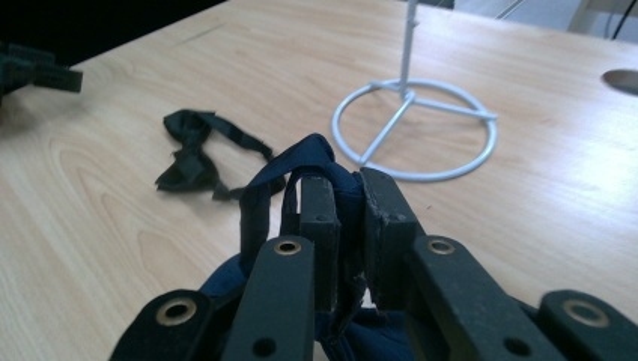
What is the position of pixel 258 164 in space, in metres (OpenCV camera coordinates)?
(-0.049, -0.013, 0.268)

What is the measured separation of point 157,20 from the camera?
0.791 metres

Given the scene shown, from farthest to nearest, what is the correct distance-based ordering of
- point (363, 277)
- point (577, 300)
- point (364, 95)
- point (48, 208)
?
point (364, 95)
point (48, 208)
point (363, 277)
point (577, 300)

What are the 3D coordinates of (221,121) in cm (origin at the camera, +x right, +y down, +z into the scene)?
(-8.4, -5.2, 28.7)

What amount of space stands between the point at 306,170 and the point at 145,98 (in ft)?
1.039

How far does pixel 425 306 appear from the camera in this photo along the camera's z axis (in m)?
0.070

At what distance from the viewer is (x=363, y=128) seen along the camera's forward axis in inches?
11.35

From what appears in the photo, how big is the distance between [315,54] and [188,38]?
19.4 centimetres

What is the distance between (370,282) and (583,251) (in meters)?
0.183

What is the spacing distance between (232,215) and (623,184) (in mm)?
274

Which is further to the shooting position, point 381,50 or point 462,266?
point 381,50

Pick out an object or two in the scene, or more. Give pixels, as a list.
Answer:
- round base ring (414, 128)
- black bow tie (191, 152)
- dark blue bow tie (291, 181)

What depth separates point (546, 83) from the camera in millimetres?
315

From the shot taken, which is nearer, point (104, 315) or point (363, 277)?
point (363, 277)

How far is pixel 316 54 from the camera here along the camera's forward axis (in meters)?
0.389

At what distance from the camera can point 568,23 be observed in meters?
1.755

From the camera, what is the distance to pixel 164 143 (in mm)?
296

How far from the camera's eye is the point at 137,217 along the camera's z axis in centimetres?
24.0
